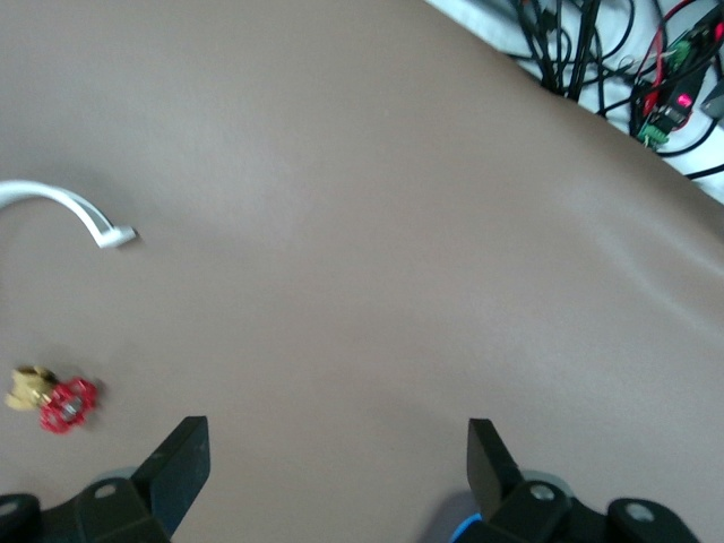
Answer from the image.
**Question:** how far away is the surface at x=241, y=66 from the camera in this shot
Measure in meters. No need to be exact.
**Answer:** The depth is 0.43 meters.

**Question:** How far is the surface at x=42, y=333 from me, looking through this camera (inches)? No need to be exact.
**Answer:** Roughly 17 inches.

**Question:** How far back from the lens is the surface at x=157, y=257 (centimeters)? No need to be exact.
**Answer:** That's 43 centimeters.

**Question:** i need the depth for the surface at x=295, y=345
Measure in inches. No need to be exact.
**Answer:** Estimated at 17 inches.

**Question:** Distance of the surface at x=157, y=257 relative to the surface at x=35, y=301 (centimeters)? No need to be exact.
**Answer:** It's about 13 centimeters.

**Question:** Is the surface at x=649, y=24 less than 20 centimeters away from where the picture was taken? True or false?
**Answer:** False.

